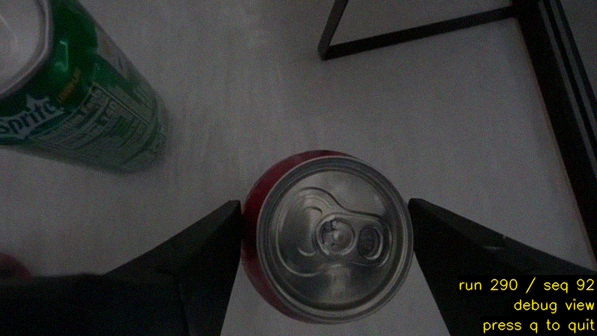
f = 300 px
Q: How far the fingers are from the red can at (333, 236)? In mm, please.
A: roughly 15 millimeters
